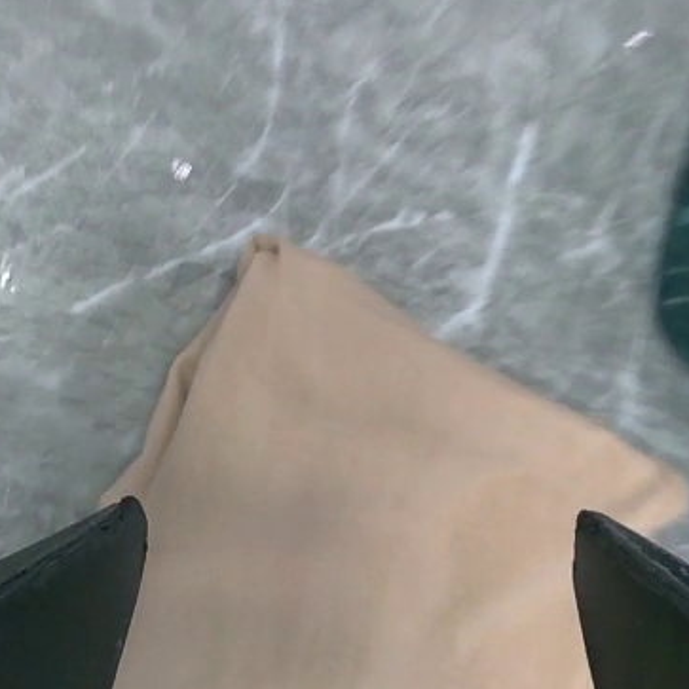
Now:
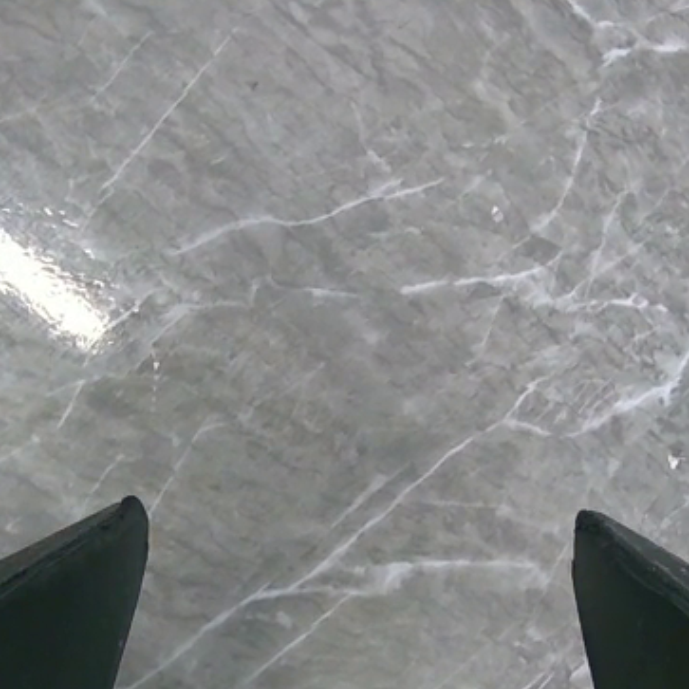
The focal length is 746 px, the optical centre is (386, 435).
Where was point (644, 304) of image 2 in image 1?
[419, 219]
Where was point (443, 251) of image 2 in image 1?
[116, 242]
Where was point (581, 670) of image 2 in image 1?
[439, 647]
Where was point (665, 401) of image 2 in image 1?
[473, 326]
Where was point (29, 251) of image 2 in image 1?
out of view
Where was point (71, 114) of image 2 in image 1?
out of view
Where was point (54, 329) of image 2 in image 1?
out of view
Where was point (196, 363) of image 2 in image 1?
out of view
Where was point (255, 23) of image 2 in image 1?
out of view
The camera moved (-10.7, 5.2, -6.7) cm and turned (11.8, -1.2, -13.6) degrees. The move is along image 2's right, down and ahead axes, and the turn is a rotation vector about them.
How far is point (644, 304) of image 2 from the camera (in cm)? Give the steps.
Same point in image 1: (419, 219)
Lens distortion: small
Without the rotation = (419, 219) rotated by (-11.8, 1.2, 13.6) degrees = (464, 392)
Shift in x = 464 - 644 = -180 px
Pixels from centre = 464 - 386 = 78 px
Depth = (focal length * move right - pixels from centre * move ahead) / shift = (746 * (-10.7) - 78 * (-6.7)) / (-180) = (-7982.2 - (-522.6)) / (-180) = -7459.6 / (-180) = 41.4 cm
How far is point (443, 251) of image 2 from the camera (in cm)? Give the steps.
Same point in image 1: (116, 242)
Lens distortion: small
Without the rotation = (116, 242) rotated by (-11.8, 1.2, 13.6) degrees = (176, 346)
Shift in x = 176 - 443 = -267 px
Pixels from centre = 176 - 386 = -210 px
Depth = (focal length * move right - pixels from centre * move ahead) / shift = (746 * (-10.7) - (-210) * (-6.7)) / (-267) = (-7982.2 - 1407) / (-267) = -9389.2 / (-267) = 35.2 cm
